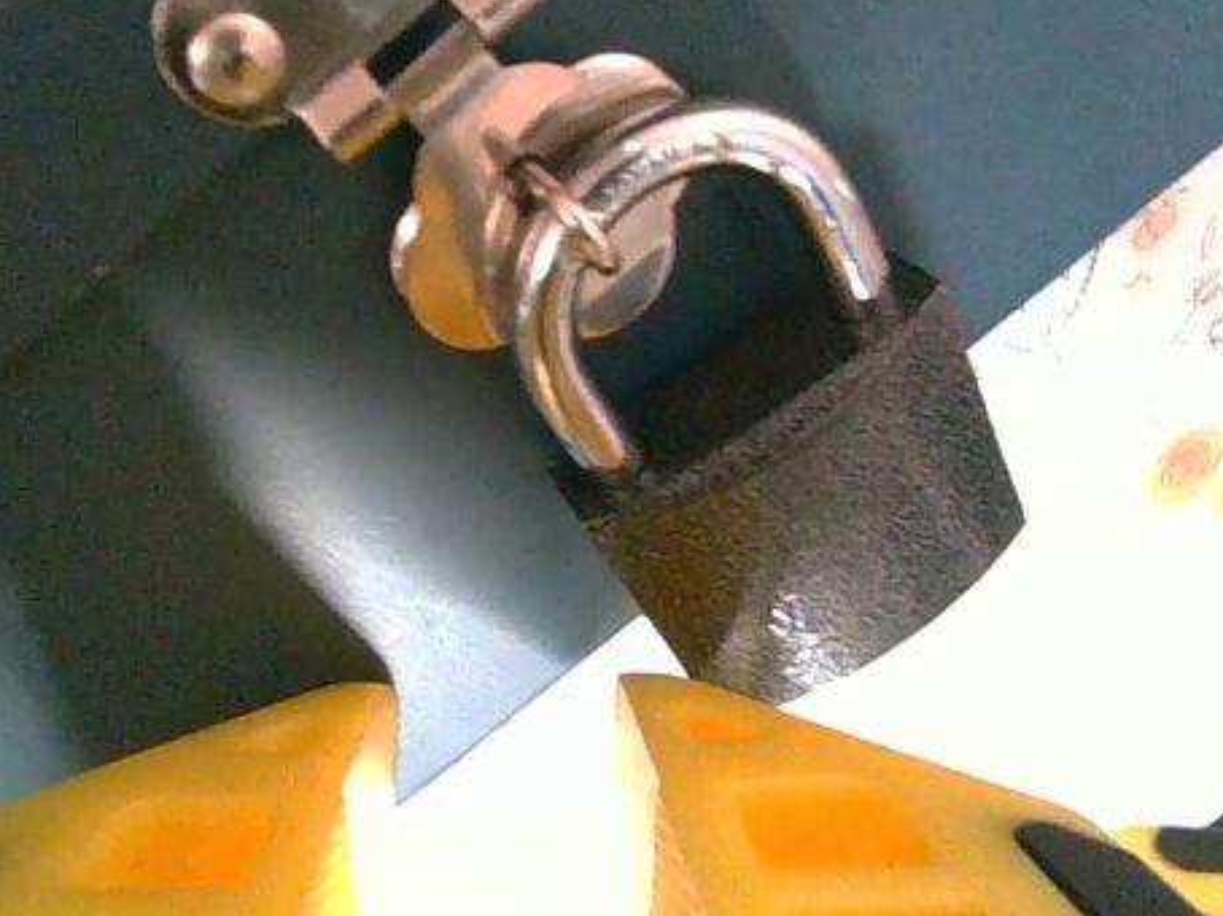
**How wide must the gripper open to fit around the padlock at (809, 494)?
[A] 0.6 inches [B] 1.3 inches**
B

**For this image, determine the depth of the padlock at (809, 494).
[A] 4.8 inches [B] 3.1 inches [C] 7.6 inches [D] 12.0 inches**
B

